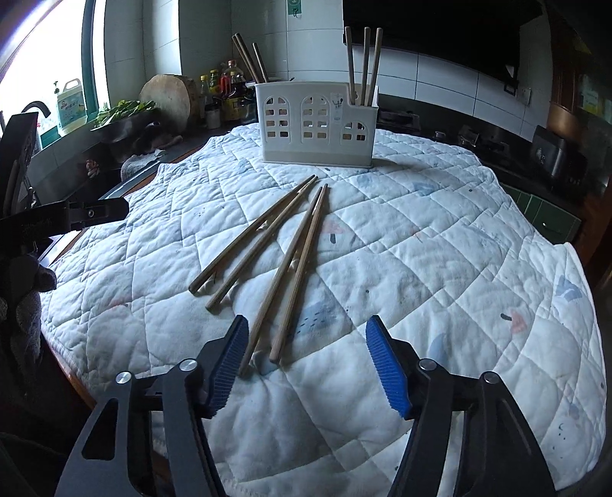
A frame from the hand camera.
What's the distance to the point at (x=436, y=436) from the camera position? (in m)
0.041 metres

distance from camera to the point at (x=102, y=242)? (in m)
0.238 metres

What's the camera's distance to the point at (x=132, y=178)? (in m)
0.467 metres

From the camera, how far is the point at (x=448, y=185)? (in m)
0.328 metres

